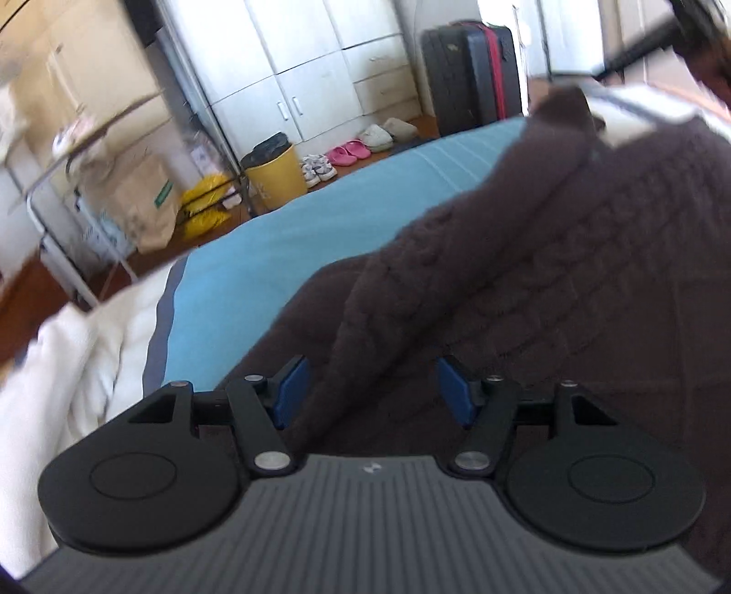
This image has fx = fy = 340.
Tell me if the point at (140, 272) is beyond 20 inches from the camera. yes
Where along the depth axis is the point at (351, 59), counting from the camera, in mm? about 1420 millimeters
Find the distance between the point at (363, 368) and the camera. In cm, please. about 15 centimeters
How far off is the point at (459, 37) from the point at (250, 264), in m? about 0.99 meters
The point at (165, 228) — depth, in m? about 1.12 meters
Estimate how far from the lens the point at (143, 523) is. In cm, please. about 4 centimeters
